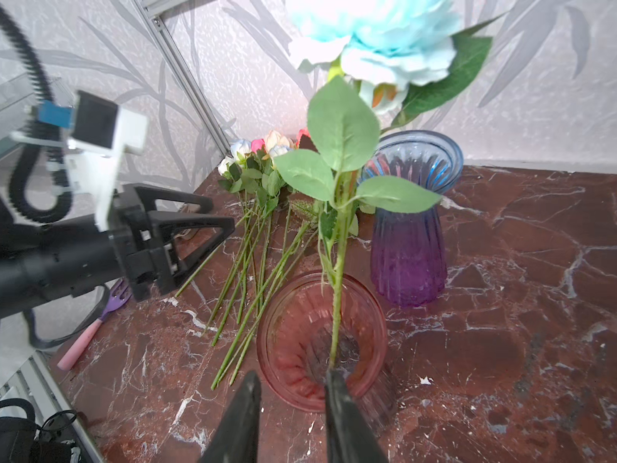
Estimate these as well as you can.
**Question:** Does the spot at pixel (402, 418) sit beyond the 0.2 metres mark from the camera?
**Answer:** yes

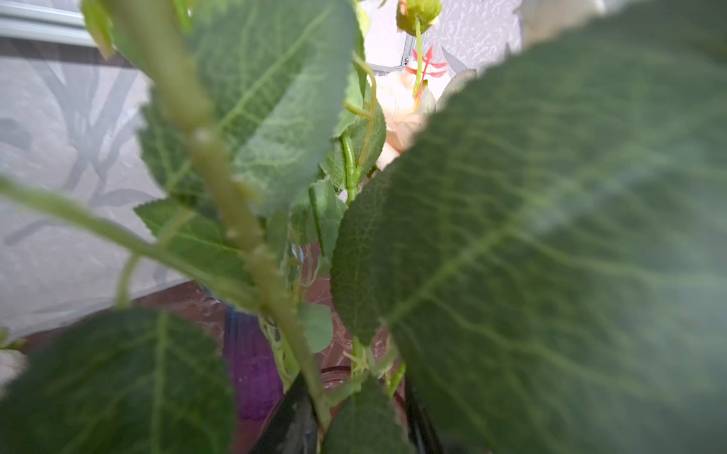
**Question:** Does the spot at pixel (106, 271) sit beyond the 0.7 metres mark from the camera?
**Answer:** no

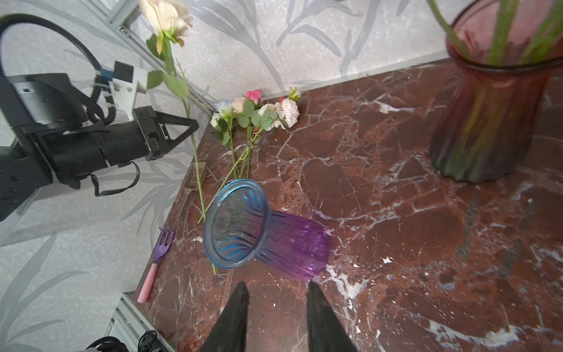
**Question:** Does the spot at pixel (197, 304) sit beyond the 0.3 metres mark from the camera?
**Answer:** yes

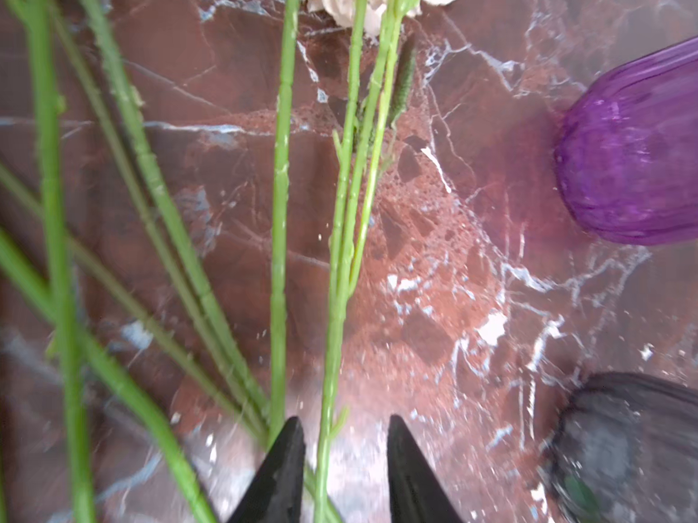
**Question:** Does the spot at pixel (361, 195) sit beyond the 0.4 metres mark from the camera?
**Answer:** no

